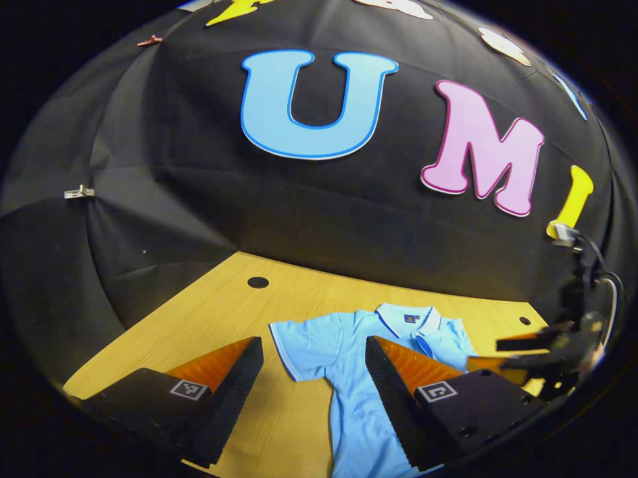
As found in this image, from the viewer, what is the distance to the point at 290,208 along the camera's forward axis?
489 mm

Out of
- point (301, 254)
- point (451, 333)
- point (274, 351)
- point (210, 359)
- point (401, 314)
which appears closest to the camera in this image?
point (210, 359)

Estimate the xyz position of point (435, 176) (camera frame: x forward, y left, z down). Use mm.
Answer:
(383, -236, -146)

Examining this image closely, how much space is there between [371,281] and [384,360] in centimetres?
48.7

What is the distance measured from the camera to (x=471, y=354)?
0.294 metres

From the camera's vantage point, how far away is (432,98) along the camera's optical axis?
30.5 centimetres

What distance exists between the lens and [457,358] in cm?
29.3

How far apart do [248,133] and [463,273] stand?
2.158ft

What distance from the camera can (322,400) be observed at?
0.731 feet

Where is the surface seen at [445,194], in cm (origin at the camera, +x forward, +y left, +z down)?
(39.9, -26.6, -10.8)

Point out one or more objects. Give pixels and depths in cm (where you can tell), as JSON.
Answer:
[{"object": "spread sleeve", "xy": [298, 339], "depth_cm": 34.5}, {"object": "clip", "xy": [78, 193]}, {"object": "shirt", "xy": [351, 374], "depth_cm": 27.3}]

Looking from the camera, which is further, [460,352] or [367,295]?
[367,295]

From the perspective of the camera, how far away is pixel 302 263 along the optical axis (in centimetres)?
59.9

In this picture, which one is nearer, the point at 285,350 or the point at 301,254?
the point at 285,350

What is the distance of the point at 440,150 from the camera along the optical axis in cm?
35.6

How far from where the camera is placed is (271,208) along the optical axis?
50.0cm

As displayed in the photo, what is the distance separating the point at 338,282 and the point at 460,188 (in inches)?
15.61

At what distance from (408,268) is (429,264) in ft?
0.186
